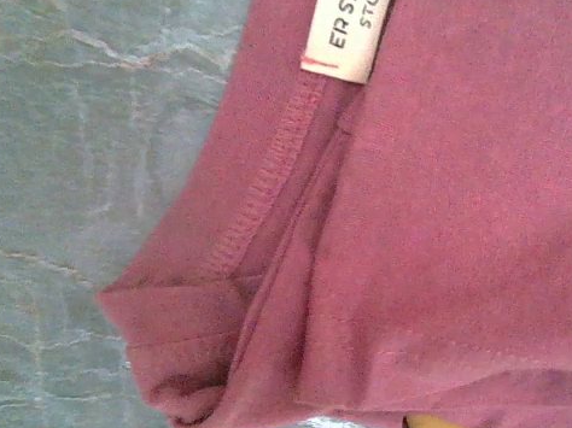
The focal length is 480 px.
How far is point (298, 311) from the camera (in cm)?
12.3
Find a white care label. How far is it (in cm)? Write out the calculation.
Position in the image: (351, 5)
Edge pixels: (313, 13), (380, 30)
Size in pixels = sqrt((380 - 313)^2 + (30 - 13)^2) = 69 px
True size ≈ 1.7 cm
Distance from the camera = focal length * true size / size in pixels = 480 * 1.7 / 69 = 11.8 cm
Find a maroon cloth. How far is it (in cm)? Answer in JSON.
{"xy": [483, 238], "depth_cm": 12.7}
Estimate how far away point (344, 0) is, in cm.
11.3
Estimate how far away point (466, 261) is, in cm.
12.6
